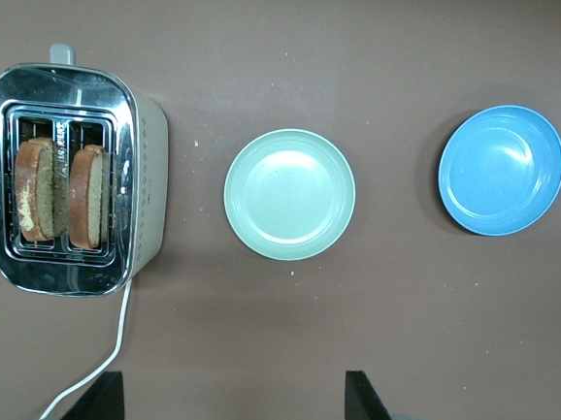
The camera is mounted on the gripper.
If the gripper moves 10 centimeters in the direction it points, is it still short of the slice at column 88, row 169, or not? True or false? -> True.
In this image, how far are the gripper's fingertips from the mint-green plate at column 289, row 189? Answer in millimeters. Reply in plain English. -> The mint-green plate at column 289, row 189 sits 442 millimeters from the gripper's fingertips.
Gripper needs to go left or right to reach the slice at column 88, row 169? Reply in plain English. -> To grasp the slice at column 88, row 169, the jaws have to slide left.
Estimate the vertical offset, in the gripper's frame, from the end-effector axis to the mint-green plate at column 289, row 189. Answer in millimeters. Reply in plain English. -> The up/down move of the end effector in its own frame that lines it up with the mint-green plate at column 289, row 189 is 98 millimeters up.
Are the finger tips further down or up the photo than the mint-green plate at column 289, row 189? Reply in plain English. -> The finger tips are further down in the photo.
